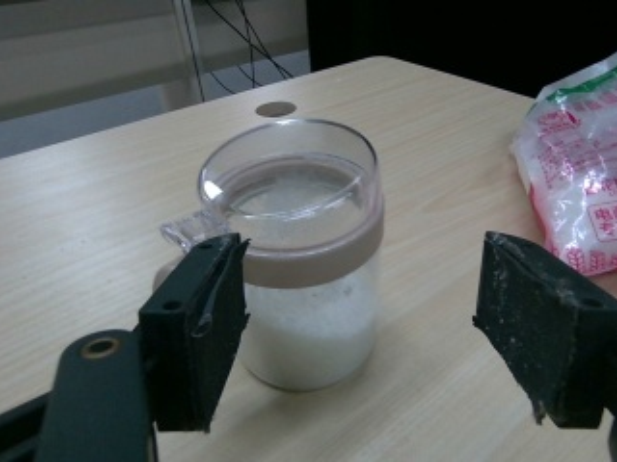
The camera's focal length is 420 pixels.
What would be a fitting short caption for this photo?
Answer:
Robot gripper approaching a clear jar
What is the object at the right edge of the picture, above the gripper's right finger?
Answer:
It is a plastic bag with red and green printing on it.
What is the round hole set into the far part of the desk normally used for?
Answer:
It is normally used for passing cables through the desk.
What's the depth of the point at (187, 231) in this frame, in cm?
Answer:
14.3
